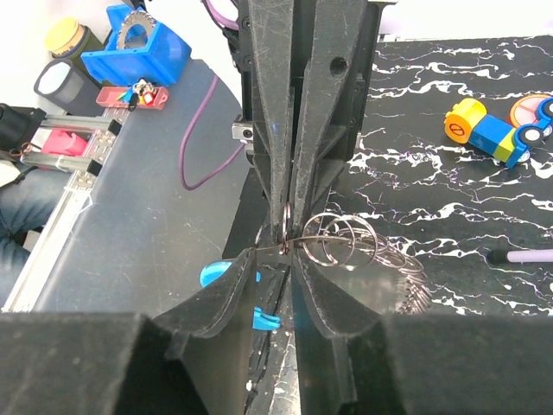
Which is closest to the camera between the spot at column 182, row 24 and the spot at column 2, row 158?
The spot at column 182, row 24.
The spot at column 176, row 294 — depth?
0.580 metres.
Please report the distance between the lens and the spot at column 364, row 185.
0.537 metres.
how far between the spot at column 460, row 146 and the spot at column 415, row 188
0.095 metres.
